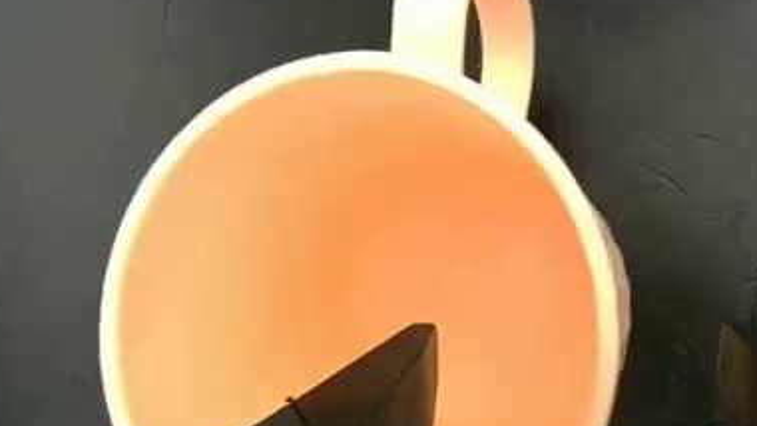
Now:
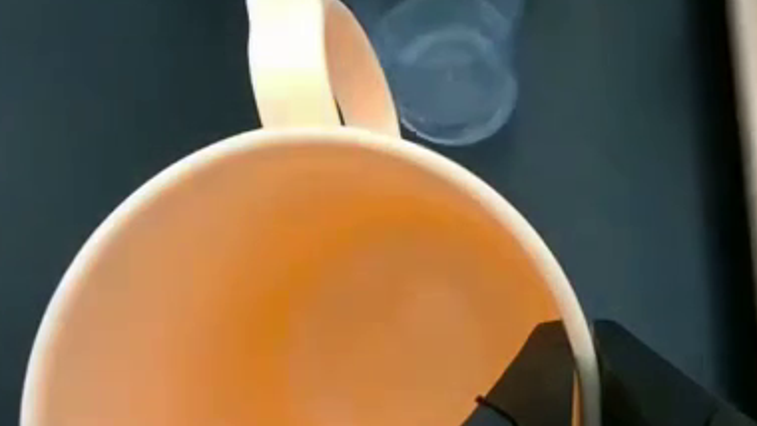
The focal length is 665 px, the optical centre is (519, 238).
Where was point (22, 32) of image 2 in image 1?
out of view
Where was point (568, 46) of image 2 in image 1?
out of view
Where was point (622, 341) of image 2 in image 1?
on the gripper
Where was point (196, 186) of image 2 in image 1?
moved
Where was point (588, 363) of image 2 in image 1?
on the gripper
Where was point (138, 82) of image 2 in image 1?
out of view
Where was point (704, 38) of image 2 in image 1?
out of view
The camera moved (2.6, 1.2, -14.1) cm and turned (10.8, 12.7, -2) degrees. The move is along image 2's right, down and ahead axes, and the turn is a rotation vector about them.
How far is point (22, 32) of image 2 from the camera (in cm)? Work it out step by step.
Match in image 1: out of view, so can't triangulate
Estimated depth ~ 34.2 cm
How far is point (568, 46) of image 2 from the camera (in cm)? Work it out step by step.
Match in image 1: out of view, so can't triangulate
Estimated depth ~ 33.4 cm
